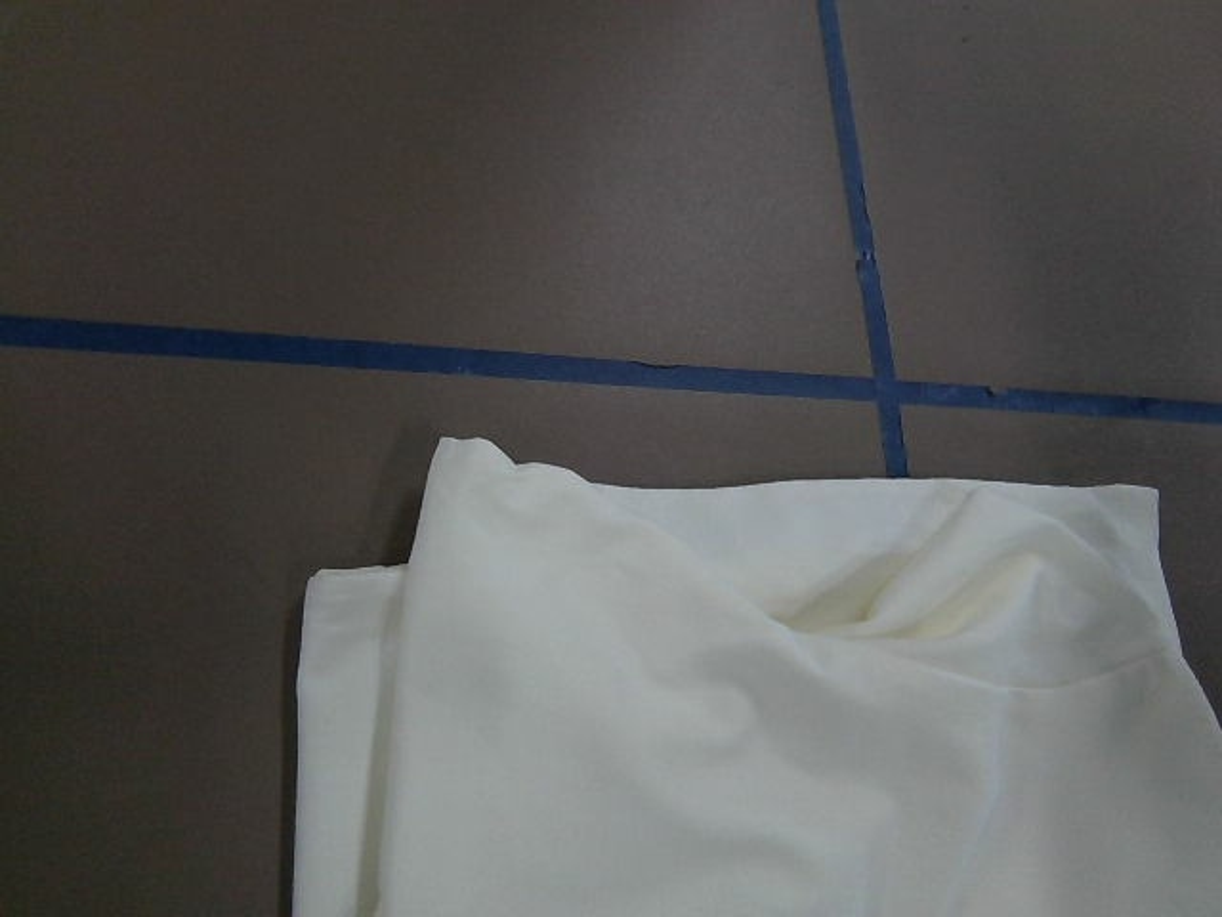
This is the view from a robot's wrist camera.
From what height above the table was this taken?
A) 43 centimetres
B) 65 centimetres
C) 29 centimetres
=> C)
